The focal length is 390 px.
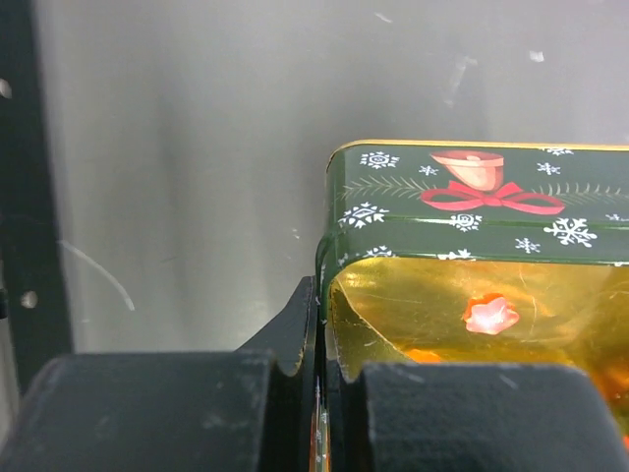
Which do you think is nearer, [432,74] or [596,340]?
[596,340]

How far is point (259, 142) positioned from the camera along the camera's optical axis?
25.7cm

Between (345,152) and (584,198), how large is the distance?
0.227 feet

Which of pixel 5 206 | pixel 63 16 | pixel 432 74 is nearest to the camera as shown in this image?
pixel 5 206

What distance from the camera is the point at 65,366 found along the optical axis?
34mm

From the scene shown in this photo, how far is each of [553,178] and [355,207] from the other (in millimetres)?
59

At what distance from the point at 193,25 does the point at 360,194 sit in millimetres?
204

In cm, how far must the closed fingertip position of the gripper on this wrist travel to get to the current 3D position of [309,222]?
12.3

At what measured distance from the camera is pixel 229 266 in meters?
0.257

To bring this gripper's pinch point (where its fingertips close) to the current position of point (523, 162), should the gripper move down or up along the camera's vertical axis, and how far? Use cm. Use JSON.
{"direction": "up", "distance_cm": 4.2}

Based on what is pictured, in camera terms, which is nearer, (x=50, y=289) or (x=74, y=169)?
(x=50, y=289)

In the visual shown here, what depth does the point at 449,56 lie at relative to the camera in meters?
0.288

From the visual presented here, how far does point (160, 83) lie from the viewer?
24.0cm

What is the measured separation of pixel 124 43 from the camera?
233mm

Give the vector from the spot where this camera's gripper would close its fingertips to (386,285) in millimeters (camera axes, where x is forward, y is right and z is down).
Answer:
(17, 28, 2)

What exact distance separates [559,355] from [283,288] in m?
0.165

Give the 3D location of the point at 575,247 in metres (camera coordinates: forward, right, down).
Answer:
(0.094, 0.063, 0.003)

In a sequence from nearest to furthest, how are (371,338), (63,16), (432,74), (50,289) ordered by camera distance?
(371,338), (50,289), (63,16), (432,74)

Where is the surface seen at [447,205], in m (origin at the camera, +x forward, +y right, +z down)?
(0.104, 0.035, -0.009)

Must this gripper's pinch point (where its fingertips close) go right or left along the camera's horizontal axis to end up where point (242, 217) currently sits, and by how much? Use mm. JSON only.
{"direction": "left", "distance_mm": 53}

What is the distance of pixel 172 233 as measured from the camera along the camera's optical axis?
0.247 metres

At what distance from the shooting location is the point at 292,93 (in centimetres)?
26.1

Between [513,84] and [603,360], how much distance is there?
218 millimetres

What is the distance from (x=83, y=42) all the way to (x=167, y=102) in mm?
57

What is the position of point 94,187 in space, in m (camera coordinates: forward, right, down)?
(0.234, -0.138, -0.030)

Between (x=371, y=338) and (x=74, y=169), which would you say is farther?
(x=74, y=169)

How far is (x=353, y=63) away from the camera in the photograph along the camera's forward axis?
0.885 feet
